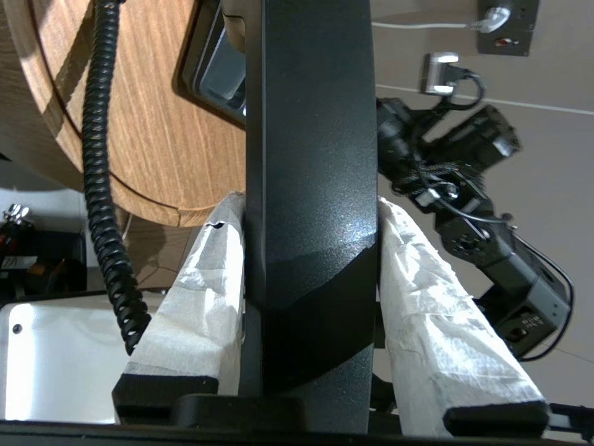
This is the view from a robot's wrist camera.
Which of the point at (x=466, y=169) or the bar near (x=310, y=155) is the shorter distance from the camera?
the bar near (x=310, y=155)
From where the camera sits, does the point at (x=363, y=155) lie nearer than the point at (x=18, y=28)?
yes
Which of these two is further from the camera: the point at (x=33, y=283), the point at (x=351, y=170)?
the point at (x=33, y=283)
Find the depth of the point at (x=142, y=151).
approx. 0.328 m
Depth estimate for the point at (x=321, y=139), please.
approx. 0.101 m
